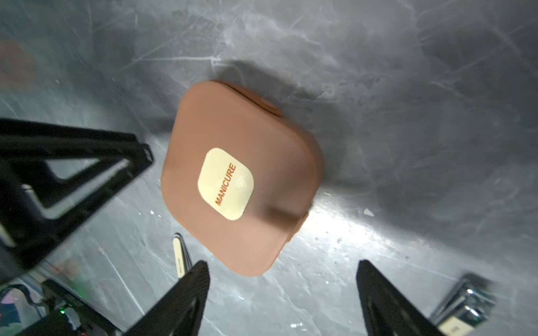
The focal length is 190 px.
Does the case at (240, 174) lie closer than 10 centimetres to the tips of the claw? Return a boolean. True
